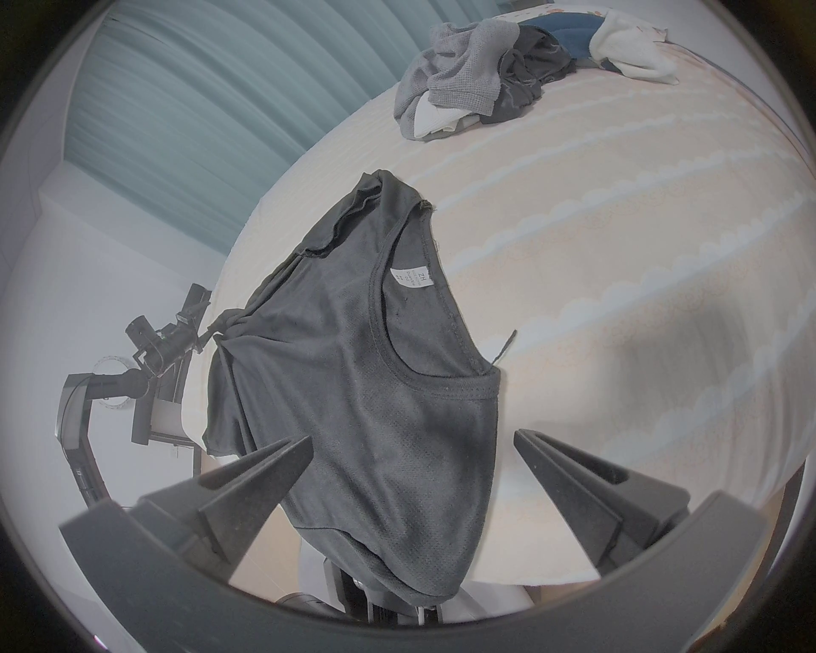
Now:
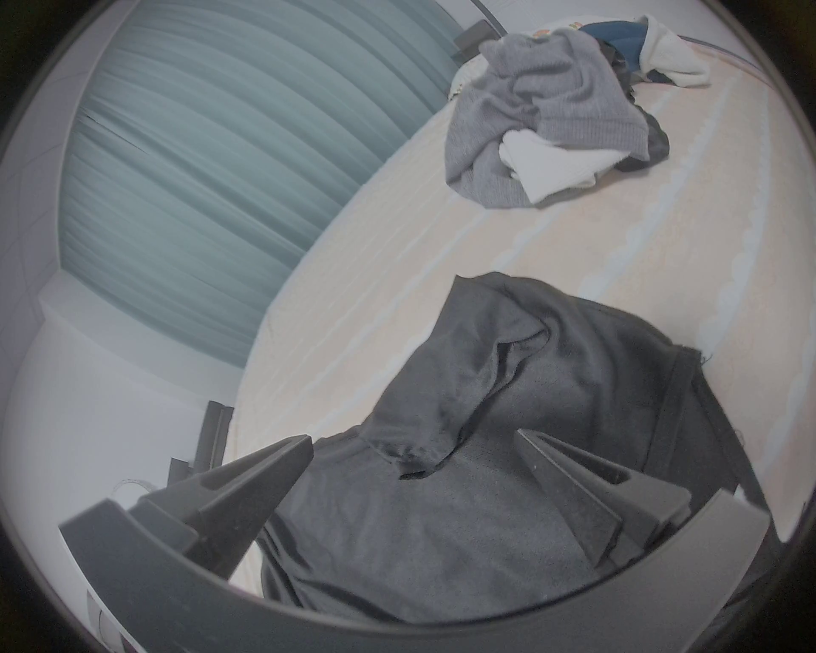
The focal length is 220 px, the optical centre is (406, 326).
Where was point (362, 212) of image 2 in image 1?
[356, 126]
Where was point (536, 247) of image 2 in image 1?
[406, 161]
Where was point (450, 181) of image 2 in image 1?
[396, 117]
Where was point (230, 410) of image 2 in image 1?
[209, 292]
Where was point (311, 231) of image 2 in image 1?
[316, 135]
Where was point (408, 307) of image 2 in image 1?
[342, 190]
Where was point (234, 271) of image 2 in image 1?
[236, 160]
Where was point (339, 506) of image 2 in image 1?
[271, 292]
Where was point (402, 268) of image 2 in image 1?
[351, 169]
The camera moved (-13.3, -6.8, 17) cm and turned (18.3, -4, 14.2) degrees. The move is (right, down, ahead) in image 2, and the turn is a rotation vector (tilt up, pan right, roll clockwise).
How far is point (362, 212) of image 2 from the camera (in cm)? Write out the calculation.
In image 1: (356, 126)
Lens distortion: too large to triangulate
Depth ≈ 63.0 cm
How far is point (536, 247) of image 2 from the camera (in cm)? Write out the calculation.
In image 1: (406, 161)
Lens distortion: too large to triangulate
Depth ≈ 16.0 cm
